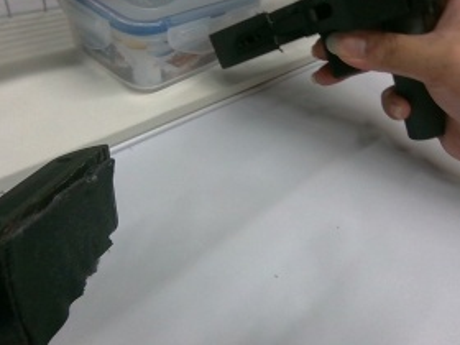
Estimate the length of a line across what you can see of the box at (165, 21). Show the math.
True span ≈ 12.6 cm
Opposite edges: (73, 33), (256, 10)
Span in pixels = √((256 − 73)² + (33 − 10)²) = 184 px
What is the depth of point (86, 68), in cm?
24.2
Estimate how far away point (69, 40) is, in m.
0.262
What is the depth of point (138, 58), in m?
0.217
